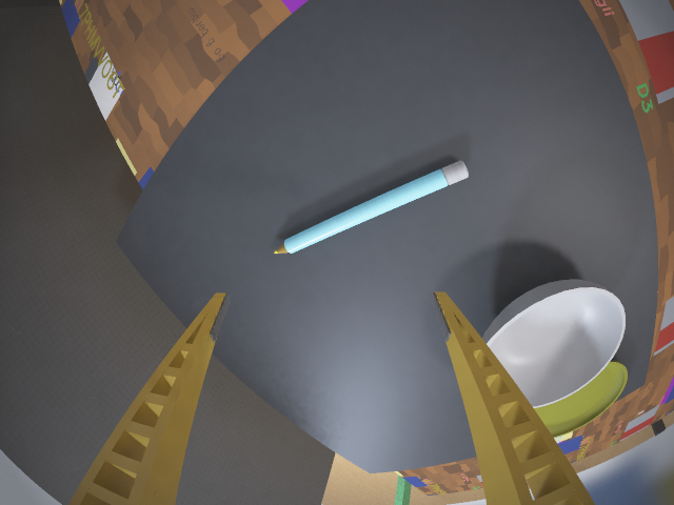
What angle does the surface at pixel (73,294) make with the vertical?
0°

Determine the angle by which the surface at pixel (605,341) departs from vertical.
23°

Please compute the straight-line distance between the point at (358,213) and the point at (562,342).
20.2 cm

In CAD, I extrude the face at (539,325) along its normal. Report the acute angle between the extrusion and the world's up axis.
0°

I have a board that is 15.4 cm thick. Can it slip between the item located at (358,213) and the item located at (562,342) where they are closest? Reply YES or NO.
NO

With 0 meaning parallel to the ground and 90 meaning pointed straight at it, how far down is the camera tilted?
59°

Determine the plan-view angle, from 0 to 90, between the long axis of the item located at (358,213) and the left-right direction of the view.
30°

